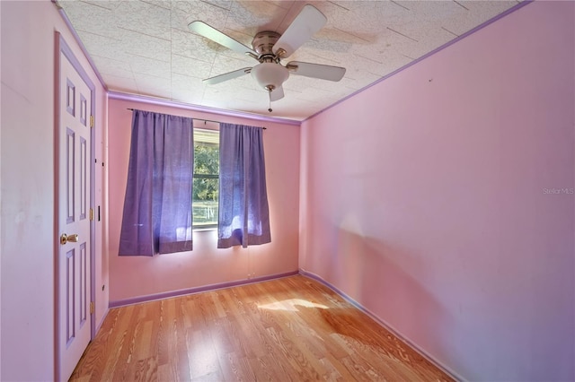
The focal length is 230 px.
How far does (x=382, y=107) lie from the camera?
2154mm

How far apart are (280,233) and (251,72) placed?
2.37 metres

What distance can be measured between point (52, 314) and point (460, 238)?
8.37ft

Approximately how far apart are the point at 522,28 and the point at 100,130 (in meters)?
3.26

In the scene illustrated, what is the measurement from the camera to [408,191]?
1917mm

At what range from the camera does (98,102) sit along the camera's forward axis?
2.10 meters

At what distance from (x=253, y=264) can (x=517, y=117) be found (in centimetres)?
300

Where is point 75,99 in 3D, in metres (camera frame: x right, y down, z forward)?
(-1.52, -0.66, 1.61)

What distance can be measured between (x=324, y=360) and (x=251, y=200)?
6.49 ft

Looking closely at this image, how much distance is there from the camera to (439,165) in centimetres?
169

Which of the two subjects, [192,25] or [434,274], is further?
[434,274]

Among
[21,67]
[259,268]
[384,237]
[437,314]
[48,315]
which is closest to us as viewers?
[21,67]

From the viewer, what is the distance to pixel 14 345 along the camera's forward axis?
0.93 meters

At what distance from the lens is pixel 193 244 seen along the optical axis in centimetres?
284

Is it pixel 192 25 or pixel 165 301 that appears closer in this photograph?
pixel 192 25

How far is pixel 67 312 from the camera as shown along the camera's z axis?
4.87ft

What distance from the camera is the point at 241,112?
9.91 feet

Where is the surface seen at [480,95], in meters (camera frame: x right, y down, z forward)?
(1.25, -0.62, 1.46)

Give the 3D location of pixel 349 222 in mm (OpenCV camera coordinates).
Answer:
(709, 367, 2596)

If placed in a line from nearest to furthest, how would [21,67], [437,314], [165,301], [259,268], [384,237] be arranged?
1. [21,67]
2. [437,314]
3. [384,237]
4. [165,301]
5. [259,268]

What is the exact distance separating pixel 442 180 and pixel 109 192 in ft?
10.5

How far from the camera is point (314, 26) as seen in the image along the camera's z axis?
3.92ft

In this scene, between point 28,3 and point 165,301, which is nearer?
point 28,3
